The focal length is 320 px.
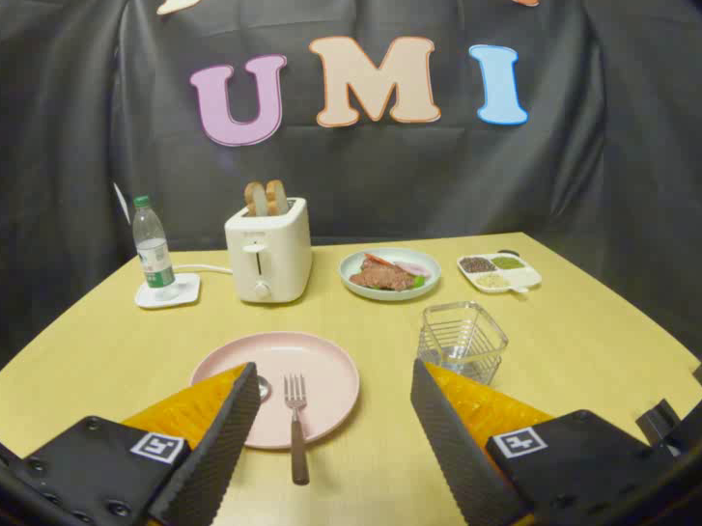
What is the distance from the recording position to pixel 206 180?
0.837 m

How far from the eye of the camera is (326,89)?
2.456 feet

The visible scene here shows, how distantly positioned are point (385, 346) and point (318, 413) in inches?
6.57

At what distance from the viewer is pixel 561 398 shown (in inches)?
12.03

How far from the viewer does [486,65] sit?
0.700 metres

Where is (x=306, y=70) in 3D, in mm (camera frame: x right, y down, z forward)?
(-120, -611, 720)

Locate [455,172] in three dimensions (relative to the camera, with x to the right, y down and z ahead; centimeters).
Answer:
(30.9, -30.1, 85.8)

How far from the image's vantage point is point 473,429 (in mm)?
89

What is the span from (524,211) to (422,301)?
0.573 meters

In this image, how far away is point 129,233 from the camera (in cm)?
85.5

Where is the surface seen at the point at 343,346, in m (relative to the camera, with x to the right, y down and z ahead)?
(-0.011, 0.145, 0.460)

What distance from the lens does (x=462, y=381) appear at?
0.125m

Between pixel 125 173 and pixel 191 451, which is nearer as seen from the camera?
pixel 191 451

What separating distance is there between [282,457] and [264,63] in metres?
0.998

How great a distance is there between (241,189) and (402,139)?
0.491m

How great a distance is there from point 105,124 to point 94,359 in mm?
812

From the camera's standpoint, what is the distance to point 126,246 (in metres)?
0.870

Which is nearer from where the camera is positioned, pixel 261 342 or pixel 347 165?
pixel 261 342

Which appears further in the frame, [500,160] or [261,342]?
[500,160]

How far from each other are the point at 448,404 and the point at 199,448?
87 millimetres

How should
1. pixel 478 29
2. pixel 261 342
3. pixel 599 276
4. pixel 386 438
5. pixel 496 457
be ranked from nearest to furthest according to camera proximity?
1. pixel 496 457
2. pixel 386 438
3. pixel 261 342
4. pixel 478 29
5. pixel 599 276

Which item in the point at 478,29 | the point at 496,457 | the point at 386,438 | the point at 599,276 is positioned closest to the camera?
the point at 496,457

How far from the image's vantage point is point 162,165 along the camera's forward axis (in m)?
0.798
